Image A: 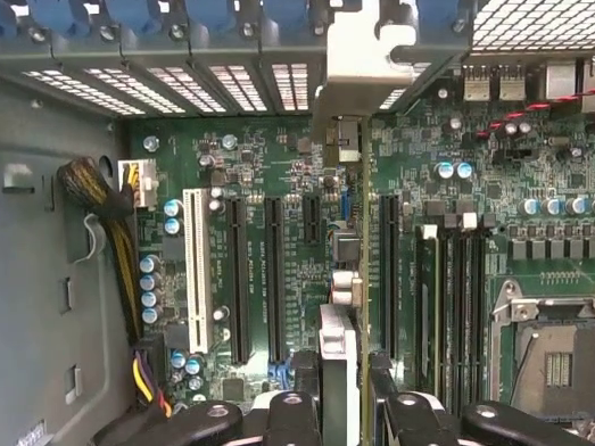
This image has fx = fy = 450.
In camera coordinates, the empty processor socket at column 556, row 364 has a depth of 242 mm.
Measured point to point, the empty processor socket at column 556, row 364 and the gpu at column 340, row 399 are 173 mm apart.
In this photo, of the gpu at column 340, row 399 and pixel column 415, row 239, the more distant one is pixel column 415, row 239.
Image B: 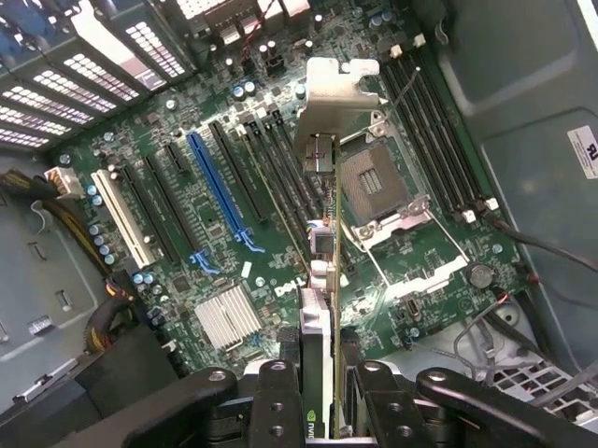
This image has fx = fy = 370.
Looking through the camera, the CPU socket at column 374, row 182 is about 307 mm away.
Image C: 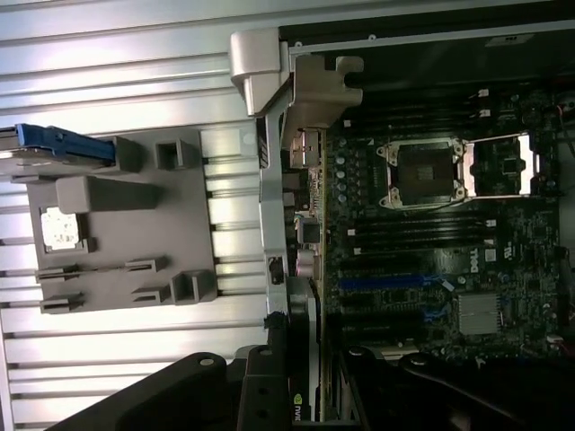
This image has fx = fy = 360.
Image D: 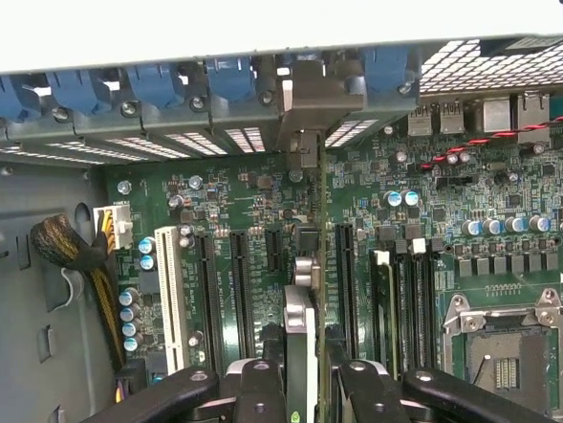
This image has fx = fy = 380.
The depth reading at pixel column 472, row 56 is 134 mm.
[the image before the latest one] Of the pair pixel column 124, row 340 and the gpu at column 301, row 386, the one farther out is pixel column 124, row 340.
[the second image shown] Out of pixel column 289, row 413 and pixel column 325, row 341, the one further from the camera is pixel column 325, row 341.
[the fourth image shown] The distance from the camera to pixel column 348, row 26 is 69 mm.
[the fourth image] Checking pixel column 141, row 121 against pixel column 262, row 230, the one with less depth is pixel column 141, row 121.
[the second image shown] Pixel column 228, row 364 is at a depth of 319 mm.
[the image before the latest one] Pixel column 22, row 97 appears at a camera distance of 429 mm.
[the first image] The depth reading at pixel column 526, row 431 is 89 mm.
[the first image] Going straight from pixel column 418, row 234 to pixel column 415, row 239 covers 4 mm.
